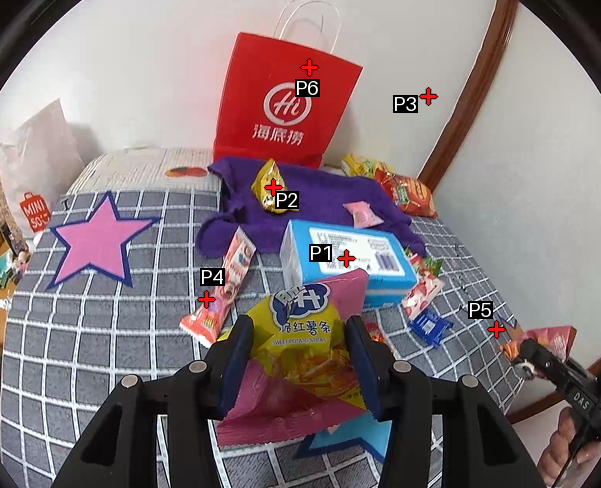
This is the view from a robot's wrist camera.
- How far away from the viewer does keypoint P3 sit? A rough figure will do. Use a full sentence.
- Along the camera's viewing axis, keypoint P3 is 54 centimetres out.
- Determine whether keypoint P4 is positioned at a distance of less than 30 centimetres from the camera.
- yep
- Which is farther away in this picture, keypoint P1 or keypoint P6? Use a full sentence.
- Of keypoint P1 and keypoint P6, the more distant from the viewpoint is keypoint P6.
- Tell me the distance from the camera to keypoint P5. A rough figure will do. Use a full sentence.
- From where the picture was taken, keypoint P5 is about 32 centimetres away.
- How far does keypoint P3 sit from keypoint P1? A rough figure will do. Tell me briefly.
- Keypoint P1 and keypoint P3 are 64 centimetres apart.
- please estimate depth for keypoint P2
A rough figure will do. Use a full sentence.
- From the look of it, keypoint P2 is 35 centimetres from the camera.
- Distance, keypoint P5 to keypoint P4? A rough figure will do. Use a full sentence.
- A straight line from keypoint P5 to keypoint P4 would be 50 centimetres long.
